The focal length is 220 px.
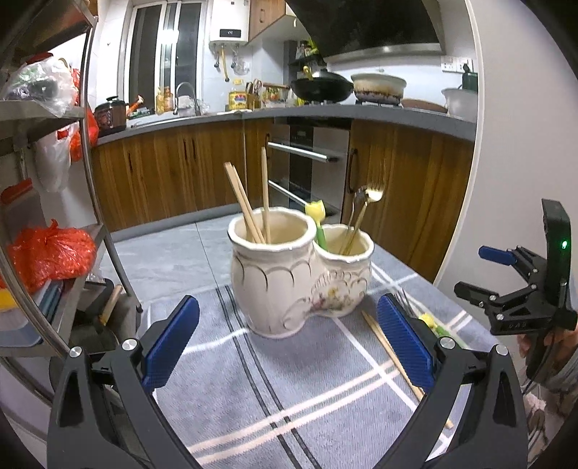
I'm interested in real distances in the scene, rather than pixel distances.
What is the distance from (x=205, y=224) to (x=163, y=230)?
338 mm

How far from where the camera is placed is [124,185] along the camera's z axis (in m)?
1.196

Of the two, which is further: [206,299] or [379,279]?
[379,279]

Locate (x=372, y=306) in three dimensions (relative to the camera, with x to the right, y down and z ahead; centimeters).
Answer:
(12.3, 9.9, 29.0)

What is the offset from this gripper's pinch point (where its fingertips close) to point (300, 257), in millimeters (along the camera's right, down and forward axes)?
(12, -17, 65)

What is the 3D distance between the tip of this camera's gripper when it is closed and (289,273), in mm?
63

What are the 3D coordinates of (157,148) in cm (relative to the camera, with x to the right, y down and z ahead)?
(-85.4, -58.6, 121.4)

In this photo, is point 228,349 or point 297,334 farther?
point 297,334

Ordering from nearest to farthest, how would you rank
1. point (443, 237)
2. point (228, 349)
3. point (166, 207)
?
point (228, 349), point (443, 237), point (166, 207)

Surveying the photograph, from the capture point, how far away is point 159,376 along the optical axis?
0.200ft

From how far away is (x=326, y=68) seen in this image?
4.176ft

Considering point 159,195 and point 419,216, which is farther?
point 159,195

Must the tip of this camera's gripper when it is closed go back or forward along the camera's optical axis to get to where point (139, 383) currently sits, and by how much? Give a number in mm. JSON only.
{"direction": "back", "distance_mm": 85}

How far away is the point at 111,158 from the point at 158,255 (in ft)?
2.436

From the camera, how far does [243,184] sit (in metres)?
1.650

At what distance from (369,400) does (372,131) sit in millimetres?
624

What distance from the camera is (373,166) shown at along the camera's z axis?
23.04 inches

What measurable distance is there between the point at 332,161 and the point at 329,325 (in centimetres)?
59.8

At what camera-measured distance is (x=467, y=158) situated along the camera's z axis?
1.077 ft

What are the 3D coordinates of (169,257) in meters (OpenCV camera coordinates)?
(-0.718, 0.123, 1.227)

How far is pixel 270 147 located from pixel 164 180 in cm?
81.3

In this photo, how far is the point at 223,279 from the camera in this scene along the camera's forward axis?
107.9 centimetres

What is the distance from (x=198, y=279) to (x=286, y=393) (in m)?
1.004

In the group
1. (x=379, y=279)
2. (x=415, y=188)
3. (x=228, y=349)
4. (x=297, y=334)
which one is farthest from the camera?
(x=415, y=188)

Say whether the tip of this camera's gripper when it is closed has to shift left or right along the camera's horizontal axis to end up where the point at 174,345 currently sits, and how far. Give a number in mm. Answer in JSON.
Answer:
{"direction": "left", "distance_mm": 48}

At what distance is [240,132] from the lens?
1449 millimetres

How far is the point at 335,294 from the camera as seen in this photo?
0.784 feet
